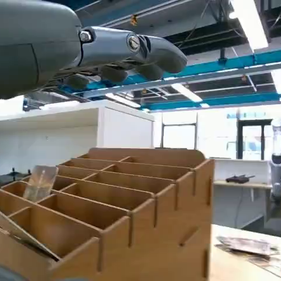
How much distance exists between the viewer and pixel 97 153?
1.156ft

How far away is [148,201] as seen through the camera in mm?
174

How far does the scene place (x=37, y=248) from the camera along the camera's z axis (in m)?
0.141

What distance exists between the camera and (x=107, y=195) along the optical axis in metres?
0.218
